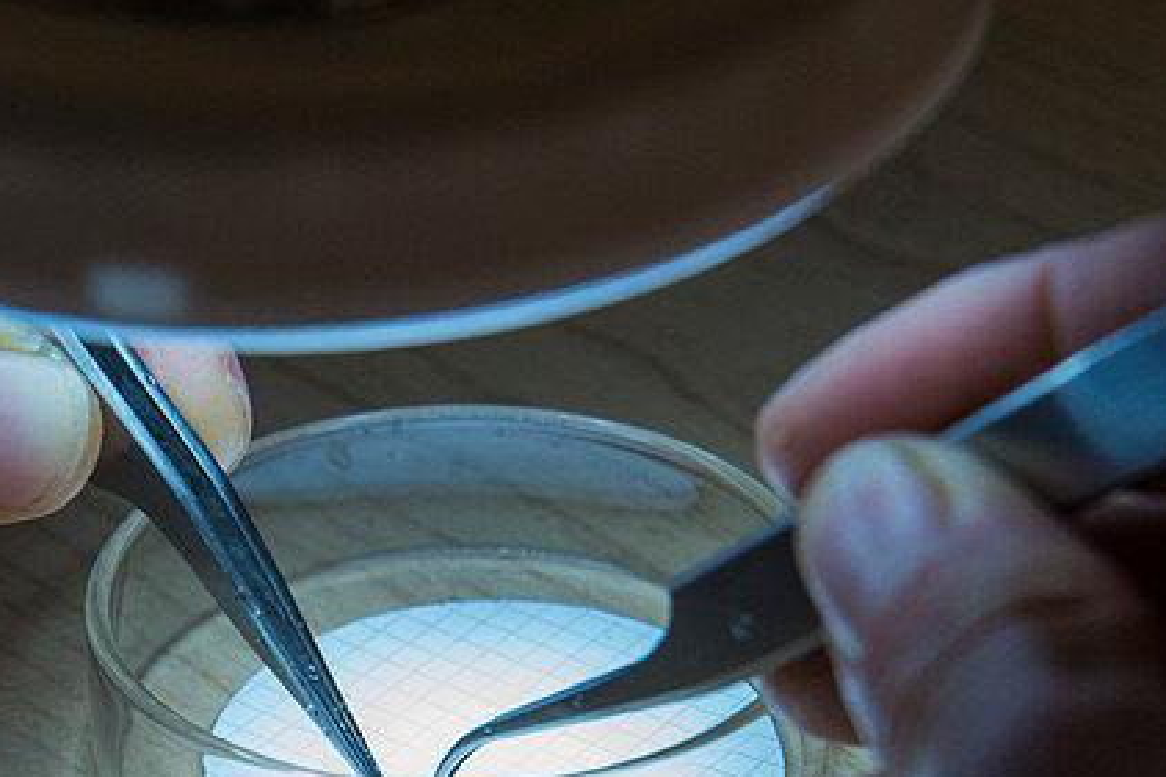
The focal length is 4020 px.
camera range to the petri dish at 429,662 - 381 mm
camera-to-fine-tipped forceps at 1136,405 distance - 282 mm
